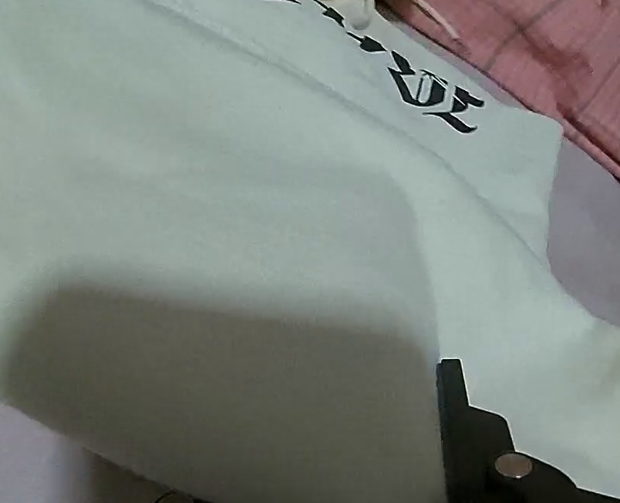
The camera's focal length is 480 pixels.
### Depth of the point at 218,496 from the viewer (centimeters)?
I'd say 7.4 cm.

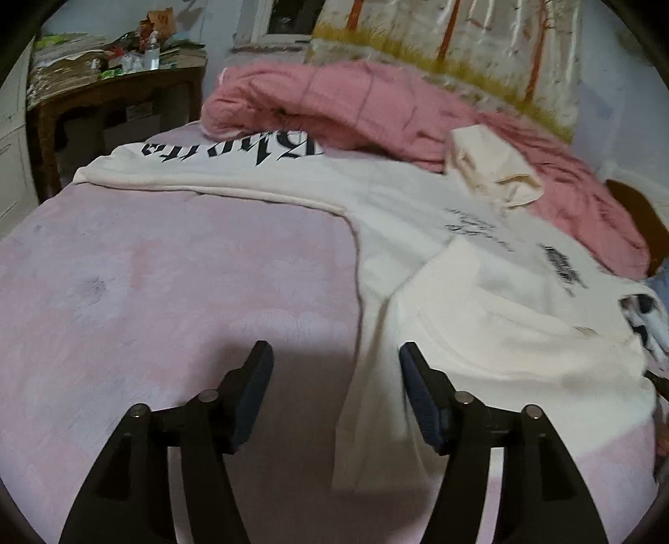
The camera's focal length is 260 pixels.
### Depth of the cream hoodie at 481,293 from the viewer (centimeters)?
I'd say 19.6 cm.

